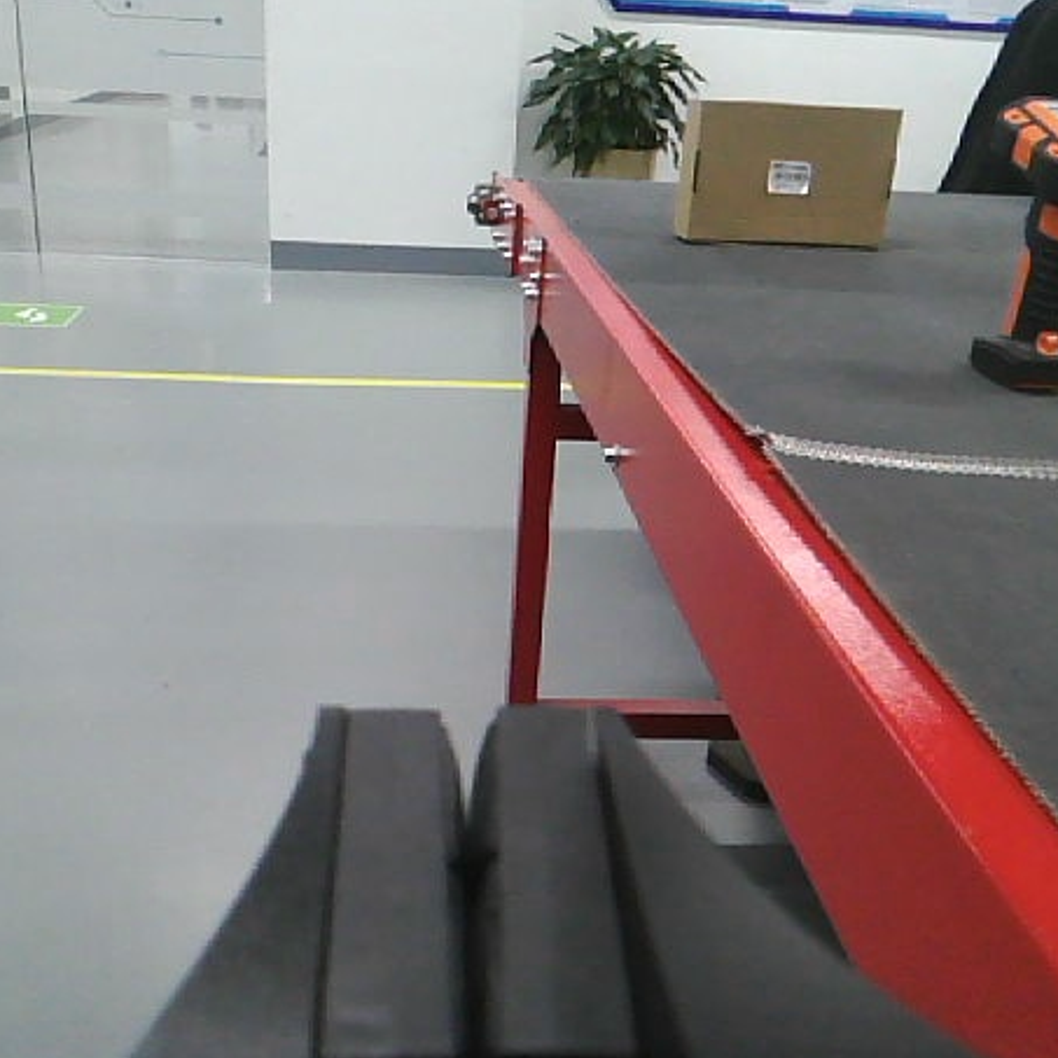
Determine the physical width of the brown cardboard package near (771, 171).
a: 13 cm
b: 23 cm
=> a
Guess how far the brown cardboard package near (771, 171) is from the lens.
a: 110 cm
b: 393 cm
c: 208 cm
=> a
